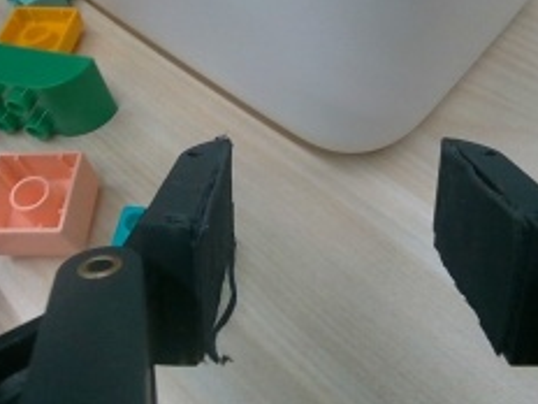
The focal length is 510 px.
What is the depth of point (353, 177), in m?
0.196
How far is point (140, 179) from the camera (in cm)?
19.9
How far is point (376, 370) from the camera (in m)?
0.156
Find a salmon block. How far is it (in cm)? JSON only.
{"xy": [33, 203], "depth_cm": 17.7}
